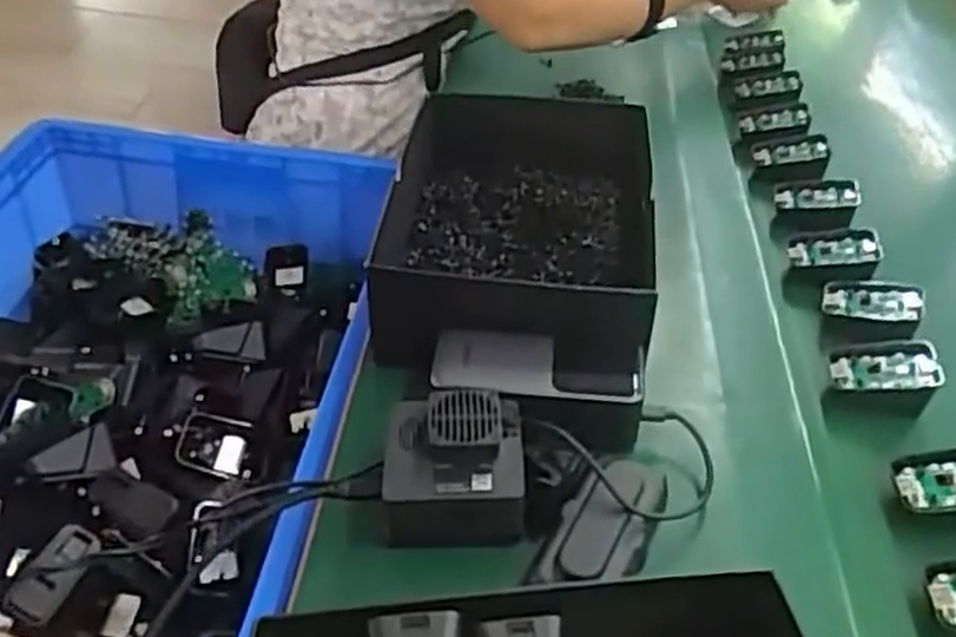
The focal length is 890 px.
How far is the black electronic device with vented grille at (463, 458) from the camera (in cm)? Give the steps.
Endpoints: (451, 388), (451, 546)
Actual size ~ 9.0 cm
Size in the image = 546 - 388 = 158 px
Distance from the camera = focal length * actual size / size in the image = 890 * 9.0 / 158 = 50.7 cm
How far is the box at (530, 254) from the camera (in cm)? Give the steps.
Endpoints: (368, 259), (655, 257)
Actual size ~ 21.7 cm
Size in the image = sqrt((655 - 368)**2 + (259 - 257)**2) = 287 px
Distance from the camera = focal length * actual size / size in the image = 890 * 21.7 / 287 = 67.3 cm
